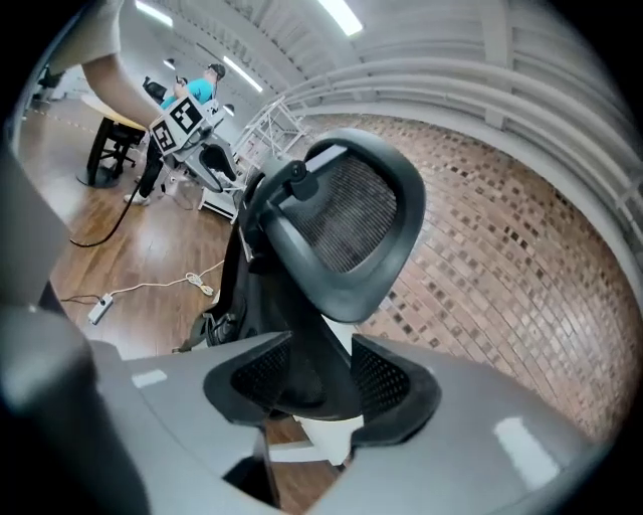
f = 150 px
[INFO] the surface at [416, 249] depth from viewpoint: 780 millimetres
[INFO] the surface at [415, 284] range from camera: 735 millimetres
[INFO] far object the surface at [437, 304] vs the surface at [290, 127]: the surface at [290, 127]
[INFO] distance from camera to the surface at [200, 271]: 1197 millimetres
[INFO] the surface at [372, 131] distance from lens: 1224 millimetres
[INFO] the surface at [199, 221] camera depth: 1668 millimetres
